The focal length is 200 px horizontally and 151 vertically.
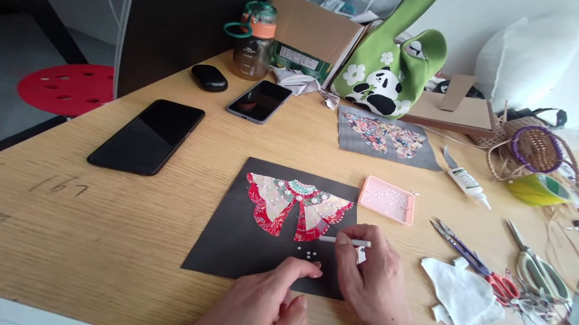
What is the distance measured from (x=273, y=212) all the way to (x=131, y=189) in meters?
0.182

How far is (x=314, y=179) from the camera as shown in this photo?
33.4cm

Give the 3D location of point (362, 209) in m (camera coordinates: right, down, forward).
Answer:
(0.121, 0.101, 0.325)

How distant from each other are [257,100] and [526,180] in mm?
735

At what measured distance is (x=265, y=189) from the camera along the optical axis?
0.980 ft

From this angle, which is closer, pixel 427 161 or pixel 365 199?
pixel 365 199

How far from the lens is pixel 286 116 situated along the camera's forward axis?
413 millimetres

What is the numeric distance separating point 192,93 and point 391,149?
43.4 cm

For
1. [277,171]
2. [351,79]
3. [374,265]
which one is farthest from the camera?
[351,79]

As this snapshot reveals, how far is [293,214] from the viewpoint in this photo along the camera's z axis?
0.945ft

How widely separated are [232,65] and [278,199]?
0.410 m

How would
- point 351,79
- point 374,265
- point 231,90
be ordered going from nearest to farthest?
1. point 374,265
2. point 231,90
3. point 351,79

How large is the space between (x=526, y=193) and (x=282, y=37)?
74.6 centimetres

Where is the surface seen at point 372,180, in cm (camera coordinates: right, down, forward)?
(15.5, 4.3, 36.5)

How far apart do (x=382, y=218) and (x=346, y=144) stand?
19.9 centimetres

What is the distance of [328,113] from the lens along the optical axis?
1.516 ft

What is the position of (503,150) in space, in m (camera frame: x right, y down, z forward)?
(0.634, -0.046, 0.569)

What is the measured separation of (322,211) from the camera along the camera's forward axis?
0.993 feet

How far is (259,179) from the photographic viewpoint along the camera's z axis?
30.6 cm

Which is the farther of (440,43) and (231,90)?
(440,43)

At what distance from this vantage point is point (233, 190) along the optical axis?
0.286 metres

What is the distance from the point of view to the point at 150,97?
34.2cm
